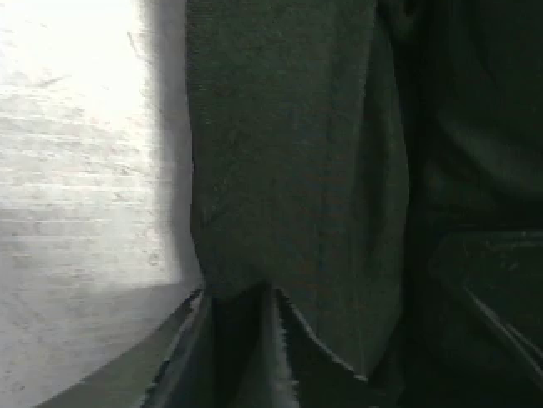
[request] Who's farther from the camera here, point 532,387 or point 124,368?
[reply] Point 532,387
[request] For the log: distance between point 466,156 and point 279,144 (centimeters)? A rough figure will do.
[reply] ~5 centimetres
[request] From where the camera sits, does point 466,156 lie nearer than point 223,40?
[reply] No
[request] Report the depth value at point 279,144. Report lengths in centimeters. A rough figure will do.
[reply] ~14 centimetres
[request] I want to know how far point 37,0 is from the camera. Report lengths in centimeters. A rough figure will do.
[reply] ~11 centimetres
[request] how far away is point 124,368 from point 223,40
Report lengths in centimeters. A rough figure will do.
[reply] ~7 centimetres
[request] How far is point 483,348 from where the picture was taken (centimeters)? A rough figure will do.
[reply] ~16 centimetres
